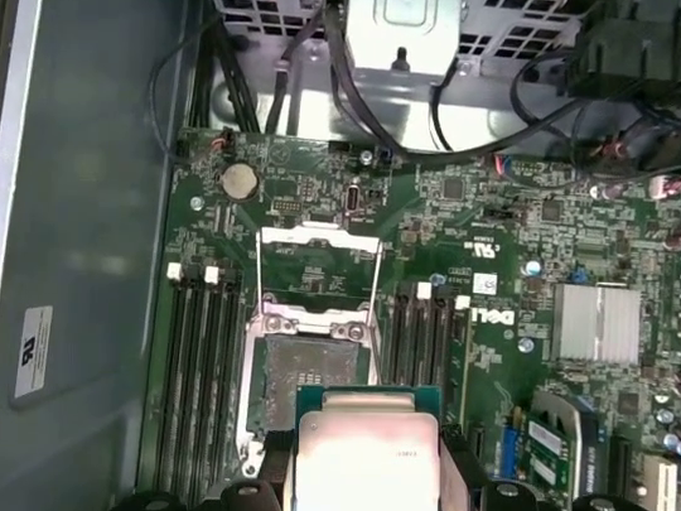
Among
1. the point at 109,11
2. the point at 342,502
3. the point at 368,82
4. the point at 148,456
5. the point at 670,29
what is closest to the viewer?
the point at 342,502

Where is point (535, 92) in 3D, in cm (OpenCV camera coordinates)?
(12.1, -10.1, 30.9)

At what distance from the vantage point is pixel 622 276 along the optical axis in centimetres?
28.8

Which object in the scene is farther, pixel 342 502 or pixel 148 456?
pixel 148 456

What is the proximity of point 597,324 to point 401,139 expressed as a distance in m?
0.15

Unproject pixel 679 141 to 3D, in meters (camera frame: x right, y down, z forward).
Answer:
(0.195, -0.065, 0.285)

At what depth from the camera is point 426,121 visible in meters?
0.31

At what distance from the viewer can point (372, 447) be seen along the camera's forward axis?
0.487 feet

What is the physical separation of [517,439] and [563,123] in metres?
0.18

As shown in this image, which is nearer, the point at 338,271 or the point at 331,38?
the point at 331,38

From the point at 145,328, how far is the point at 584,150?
270 millimetres

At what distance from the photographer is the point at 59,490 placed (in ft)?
0.66

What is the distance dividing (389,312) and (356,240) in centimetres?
4.5

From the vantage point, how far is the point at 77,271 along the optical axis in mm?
197

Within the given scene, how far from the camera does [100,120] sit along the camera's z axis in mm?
200

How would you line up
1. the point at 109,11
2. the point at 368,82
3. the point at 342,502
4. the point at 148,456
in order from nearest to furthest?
the point at 342,502, the point at 109,11, the point at 148,456, the point at 368,82

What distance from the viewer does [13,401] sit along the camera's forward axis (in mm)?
164

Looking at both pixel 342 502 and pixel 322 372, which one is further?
pixel 322 372

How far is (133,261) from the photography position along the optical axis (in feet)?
0.83

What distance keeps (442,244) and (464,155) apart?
5.2 centimetres

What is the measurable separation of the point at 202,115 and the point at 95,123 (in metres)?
0.11

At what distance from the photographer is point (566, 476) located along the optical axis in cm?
21.6

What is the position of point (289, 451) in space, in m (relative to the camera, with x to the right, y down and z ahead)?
(-0.014, 0.053, 0.136)
